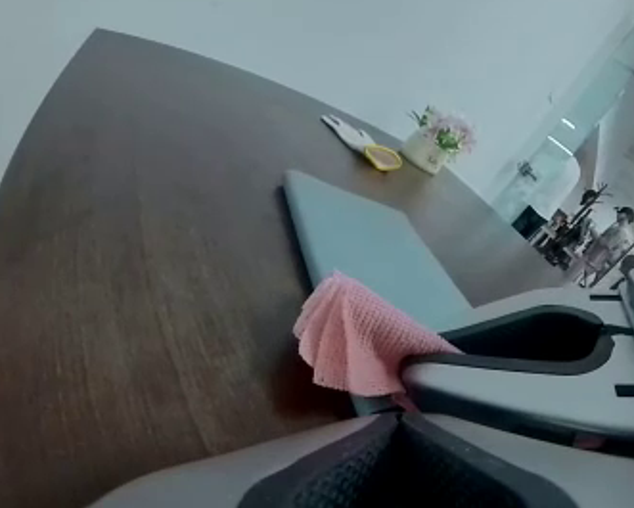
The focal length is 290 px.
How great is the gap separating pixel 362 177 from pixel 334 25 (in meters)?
0.49

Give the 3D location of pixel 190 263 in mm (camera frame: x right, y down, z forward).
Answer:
(-74, 5, 172)

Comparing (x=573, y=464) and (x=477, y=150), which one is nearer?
(x=573, y=464)

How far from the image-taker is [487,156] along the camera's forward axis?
133.4 cm

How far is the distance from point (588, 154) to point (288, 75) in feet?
11.91

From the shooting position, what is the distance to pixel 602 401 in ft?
0.20

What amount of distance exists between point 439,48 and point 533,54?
62.6 cm

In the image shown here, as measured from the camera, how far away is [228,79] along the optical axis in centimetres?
50.3

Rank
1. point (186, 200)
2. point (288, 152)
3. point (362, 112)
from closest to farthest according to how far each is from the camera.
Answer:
point (186, 200) → point (288, 152) → point (362, 112)

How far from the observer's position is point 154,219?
0.18 m

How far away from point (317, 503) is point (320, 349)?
2.58 inches

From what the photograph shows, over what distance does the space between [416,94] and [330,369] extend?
1.02 metres

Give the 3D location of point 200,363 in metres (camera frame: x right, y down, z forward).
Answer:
(-0.056, 0.049, 0.131)

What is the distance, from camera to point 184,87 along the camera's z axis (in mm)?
380

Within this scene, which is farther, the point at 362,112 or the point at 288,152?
the point at 362,112

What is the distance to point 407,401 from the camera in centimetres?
12.3

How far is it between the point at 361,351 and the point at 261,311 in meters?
0.07

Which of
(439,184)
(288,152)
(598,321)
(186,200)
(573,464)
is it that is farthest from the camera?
(439,184)

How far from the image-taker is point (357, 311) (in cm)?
12.6

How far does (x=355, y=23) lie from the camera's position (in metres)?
0.64

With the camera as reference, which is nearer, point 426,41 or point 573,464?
point 573,464

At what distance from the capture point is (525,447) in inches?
2.23

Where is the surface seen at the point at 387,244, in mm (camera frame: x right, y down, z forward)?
(65, -9, 264)
